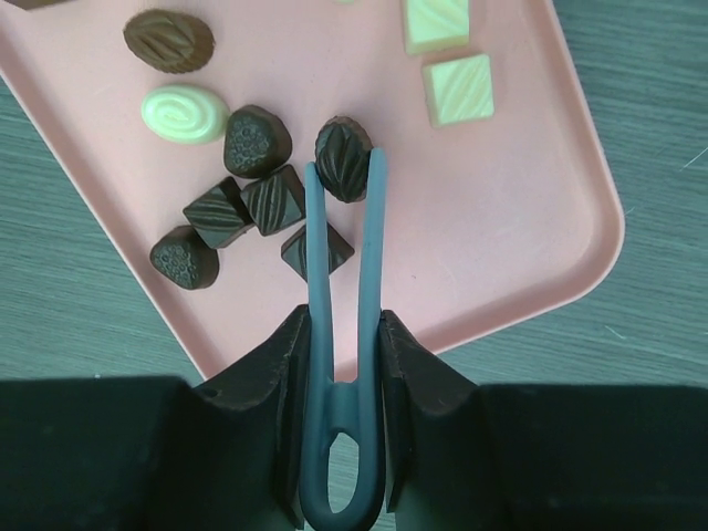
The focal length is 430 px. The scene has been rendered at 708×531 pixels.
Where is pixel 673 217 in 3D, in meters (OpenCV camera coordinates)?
(0.144, -0.022, 0.195)

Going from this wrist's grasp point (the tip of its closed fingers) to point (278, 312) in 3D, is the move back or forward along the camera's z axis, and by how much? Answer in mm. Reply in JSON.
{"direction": "forward", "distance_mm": 79}

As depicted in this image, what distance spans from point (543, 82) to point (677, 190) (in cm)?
7.9

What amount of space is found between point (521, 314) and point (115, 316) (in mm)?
216

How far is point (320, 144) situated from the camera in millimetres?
175

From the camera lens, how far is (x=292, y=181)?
0.195 metres

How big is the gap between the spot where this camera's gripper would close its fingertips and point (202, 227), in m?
0.092

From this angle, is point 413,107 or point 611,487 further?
point 413,107

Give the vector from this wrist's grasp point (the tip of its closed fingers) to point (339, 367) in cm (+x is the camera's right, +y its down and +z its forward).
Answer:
(-0.6, 3.8, 8.7)

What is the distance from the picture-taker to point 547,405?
3.3cm

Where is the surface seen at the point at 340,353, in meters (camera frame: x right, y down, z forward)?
(-0.008, 0.048, 0.234)

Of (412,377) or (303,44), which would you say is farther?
(303,44)

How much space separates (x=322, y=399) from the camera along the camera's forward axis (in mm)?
112

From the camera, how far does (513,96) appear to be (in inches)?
7.24

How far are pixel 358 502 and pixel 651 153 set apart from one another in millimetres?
187

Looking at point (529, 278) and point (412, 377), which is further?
point (529, 278)

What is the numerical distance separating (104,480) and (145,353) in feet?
0.798

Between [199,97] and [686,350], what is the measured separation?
261 mm

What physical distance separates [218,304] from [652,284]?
8.52 inches

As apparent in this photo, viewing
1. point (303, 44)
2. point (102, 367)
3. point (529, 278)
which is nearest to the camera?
point (303, 44)

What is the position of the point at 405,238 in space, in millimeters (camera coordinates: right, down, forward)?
(24, -13, 209)

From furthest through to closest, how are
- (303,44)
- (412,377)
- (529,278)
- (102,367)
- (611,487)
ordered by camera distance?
(102,367)
(529,278)
(303,44)
(412,377)
(611,487)

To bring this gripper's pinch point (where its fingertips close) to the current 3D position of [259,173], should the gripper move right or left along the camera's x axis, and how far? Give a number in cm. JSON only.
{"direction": "left", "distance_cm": 4.1}

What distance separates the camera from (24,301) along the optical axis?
9.62 inches

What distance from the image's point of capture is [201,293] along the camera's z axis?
229 mm

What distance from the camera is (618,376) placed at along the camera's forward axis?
0.727ft

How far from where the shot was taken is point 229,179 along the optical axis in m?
0.202
